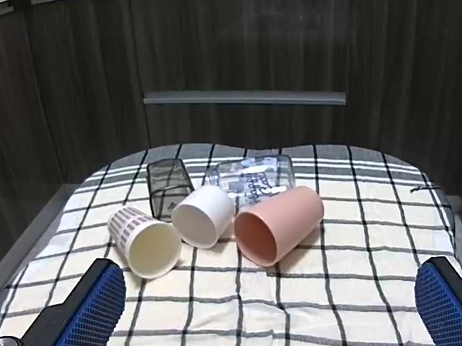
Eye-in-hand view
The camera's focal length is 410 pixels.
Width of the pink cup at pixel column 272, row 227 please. ~0.066 m
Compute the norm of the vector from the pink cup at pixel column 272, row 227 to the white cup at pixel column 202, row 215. ~0.093 m
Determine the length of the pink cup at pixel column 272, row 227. ~0.120 m
